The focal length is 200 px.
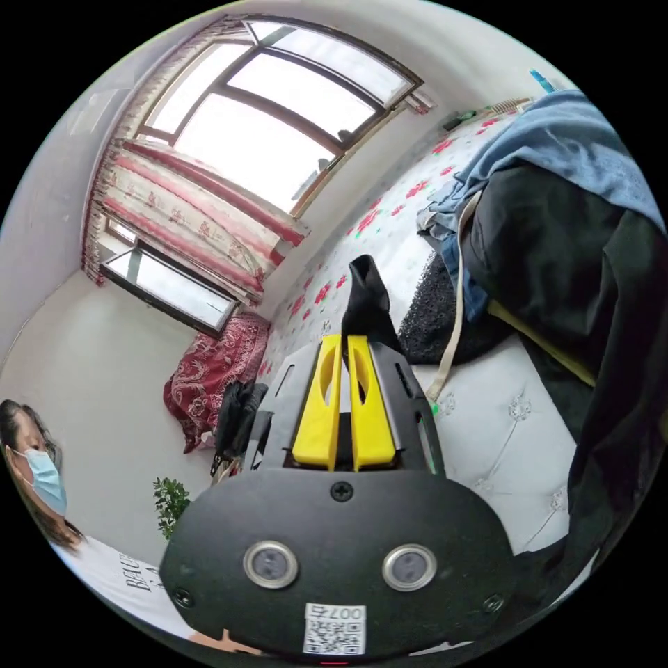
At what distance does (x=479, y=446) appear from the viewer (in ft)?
0.737

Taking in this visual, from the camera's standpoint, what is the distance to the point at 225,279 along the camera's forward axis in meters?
1.616

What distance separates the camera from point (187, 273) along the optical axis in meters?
1.668

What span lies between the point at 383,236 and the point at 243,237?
4.019 feet

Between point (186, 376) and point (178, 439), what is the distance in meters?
0.585

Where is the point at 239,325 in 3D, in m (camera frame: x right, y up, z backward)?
(-0.972, 0.162, -1.848)

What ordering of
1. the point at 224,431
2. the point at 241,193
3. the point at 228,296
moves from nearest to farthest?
the point at 224,431 → the point at 241,193 → the point at 228,296

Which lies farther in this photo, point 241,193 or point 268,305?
point 268,305

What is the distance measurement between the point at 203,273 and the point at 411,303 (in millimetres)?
1855

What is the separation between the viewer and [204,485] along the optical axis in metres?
1.168

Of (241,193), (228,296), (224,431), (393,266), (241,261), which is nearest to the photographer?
(393,266)

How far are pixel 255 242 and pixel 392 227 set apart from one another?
1.201 m

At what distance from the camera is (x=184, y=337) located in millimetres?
1841

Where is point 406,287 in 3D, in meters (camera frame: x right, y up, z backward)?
(0.210, 0.159, -0.547)

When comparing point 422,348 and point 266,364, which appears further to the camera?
point 266,364

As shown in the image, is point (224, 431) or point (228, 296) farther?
point (228, 296)

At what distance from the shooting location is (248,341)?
5.837 feet

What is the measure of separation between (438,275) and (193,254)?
6.321 feet

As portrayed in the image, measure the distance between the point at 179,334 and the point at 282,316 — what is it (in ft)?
4.208

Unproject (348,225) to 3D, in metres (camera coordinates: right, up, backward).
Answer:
(0.110, 0.916, -1.392)

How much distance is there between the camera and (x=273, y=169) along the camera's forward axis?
49.95 inches

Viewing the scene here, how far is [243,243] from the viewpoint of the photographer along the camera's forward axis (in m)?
1.466

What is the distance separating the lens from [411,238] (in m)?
0.645
